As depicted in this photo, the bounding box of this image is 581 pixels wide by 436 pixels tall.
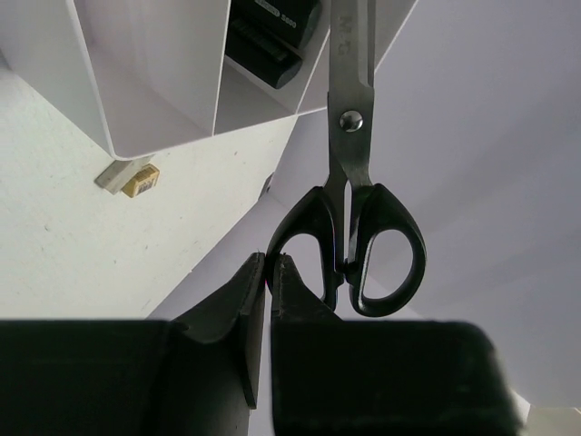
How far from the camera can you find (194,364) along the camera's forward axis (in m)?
0.047

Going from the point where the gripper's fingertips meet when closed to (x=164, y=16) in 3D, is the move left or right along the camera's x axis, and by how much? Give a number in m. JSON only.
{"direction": "left", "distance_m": 0.046}

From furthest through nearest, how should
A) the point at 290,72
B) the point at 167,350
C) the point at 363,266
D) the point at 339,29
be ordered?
the point at 290,72
the point at 363,266
the point at 339,29
the point at 167,350

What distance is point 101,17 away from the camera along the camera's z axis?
0.590ft

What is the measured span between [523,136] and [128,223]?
561mm

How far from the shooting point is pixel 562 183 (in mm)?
534

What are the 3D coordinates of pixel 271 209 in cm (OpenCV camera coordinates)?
(-3.4, -3.5, 104.3)

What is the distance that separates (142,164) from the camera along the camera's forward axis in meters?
0.317

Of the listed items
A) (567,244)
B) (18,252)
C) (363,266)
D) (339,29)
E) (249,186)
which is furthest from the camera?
(249,186)

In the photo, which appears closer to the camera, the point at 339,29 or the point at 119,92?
the point at 339,29

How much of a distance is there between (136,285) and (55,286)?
21.7 cm

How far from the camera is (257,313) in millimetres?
108

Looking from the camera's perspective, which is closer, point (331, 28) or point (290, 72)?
point (331, 28)

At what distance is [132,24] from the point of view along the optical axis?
0.554 ft

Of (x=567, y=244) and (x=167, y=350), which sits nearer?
(x=167, y=350)

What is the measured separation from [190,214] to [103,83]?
37.5cm

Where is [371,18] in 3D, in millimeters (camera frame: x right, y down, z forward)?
(29, -66, 115)

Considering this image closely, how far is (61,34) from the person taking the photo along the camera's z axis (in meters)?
0.118

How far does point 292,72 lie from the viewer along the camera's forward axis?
18.1 cm

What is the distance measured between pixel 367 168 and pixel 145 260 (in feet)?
1.511

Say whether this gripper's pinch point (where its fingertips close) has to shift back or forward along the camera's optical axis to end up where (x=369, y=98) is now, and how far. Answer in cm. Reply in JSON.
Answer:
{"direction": "back", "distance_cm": 2.6}

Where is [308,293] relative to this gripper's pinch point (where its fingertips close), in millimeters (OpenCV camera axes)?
(12, 3, -52)

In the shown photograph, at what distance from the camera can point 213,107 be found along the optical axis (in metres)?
0.175

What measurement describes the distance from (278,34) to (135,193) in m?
0.226

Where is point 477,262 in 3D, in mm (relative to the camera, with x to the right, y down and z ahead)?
(404, 85, 739)

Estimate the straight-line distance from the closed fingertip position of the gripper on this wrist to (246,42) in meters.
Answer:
0.109

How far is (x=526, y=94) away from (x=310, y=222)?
508 mm
